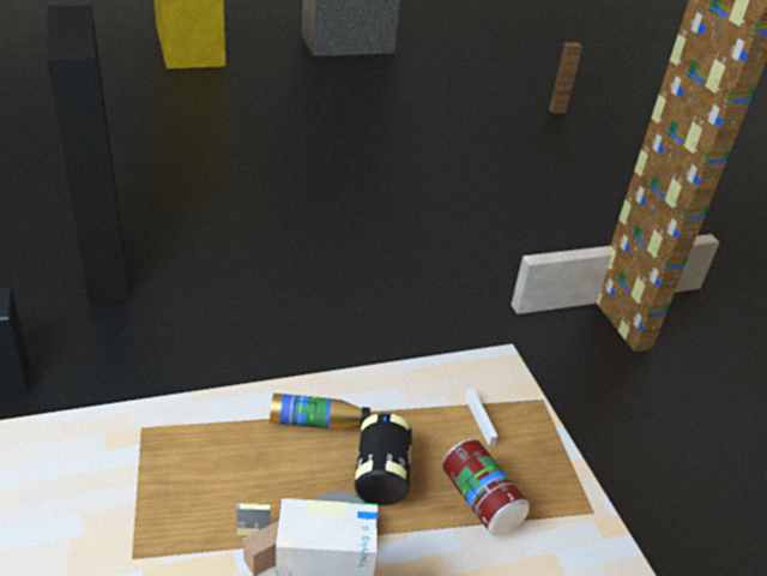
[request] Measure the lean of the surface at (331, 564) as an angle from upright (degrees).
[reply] 0 deg.
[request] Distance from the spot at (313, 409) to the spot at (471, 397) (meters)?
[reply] 0.252 m.
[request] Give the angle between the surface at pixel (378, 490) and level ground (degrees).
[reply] 90 deg.
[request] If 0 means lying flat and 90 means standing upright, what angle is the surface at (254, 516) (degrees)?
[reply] 90 deg.
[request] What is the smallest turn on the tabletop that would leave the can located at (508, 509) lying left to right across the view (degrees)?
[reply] 61 deg.
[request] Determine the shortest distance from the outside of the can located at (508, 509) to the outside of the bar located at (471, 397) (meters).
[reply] 0.042 m.
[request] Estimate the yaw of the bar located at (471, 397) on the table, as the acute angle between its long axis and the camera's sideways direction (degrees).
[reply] 74 deg.
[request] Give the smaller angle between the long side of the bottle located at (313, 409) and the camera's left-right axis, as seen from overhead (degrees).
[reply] 3 deg.
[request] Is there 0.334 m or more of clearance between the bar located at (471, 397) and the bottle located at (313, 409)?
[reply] No.
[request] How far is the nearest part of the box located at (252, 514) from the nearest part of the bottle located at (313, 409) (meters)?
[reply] 0.174 m.
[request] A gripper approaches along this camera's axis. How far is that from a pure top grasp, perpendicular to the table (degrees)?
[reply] 52 deg.
